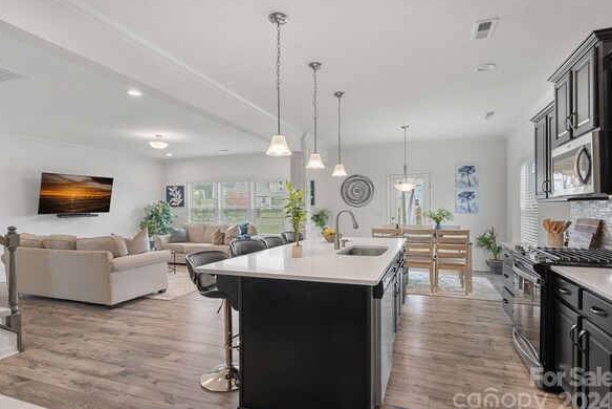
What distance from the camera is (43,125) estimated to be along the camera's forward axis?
584cm

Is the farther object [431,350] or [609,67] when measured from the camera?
[431,350]

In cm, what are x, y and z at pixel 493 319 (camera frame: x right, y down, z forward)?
(214, 132, 405)

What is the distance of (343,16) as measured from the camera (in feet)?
8.45

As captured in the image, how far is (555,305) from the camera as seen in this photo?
2.45 m

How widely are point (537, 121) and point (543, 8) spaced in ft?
5.29

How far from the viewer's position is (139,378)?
269 centimetres

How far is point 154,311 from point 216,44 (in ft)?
10.7

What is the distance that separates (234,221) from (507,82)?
7189mm

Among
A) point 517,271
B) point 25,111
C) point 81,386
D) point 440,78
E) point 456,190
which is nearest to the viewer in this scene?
point 81,386

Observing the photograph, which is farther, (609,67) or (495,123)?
(495,123)

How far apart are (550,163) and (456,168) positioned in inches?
159

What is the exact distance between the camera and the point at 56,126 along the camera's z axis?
591 centimetres

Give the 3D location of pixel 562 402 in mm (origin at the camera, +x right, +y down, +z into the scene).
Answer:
(1711, 1320, 2366)

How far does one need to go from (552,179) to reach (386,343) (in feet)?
7.58

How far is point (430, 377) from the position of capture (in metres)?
2.70

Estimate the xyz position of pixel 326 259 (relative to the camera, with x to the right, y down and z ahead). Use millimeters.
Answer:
(154, 417, 2669)

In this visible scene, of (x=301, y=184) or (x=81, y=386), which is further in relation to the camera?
(x=301, y=184)

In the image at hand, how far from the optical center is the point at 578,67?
257cm

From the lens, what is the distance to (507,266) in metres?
3.59

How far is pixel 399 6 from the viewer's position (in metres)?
2.46

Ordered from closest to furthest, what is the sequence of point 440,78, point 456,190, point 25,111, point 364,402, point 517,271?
1. point 364,402
2. point 517,271
3. point 440,78
4. point 25,111
5. point 456,190

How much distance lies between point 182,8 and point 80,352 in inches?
120
